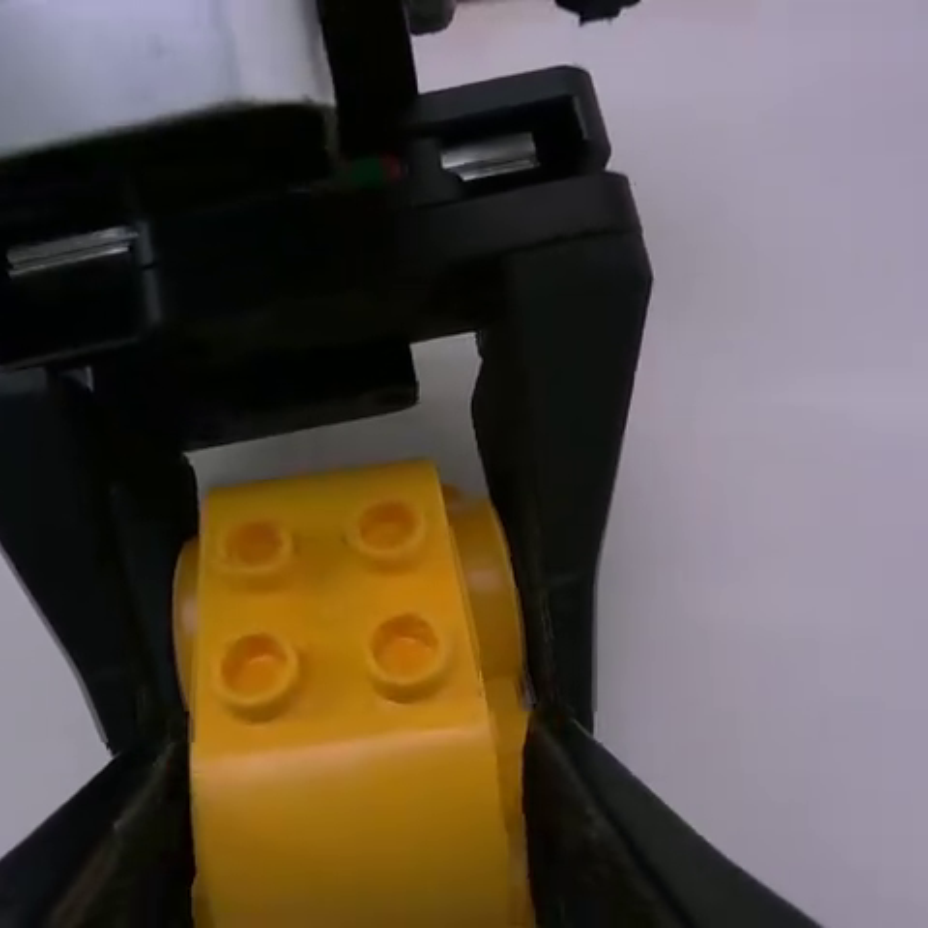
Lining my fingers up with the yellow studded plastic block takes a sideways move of 0.2 centimeters left.
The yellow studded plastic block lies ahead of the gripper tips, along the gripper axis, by 0.8 centimeters.
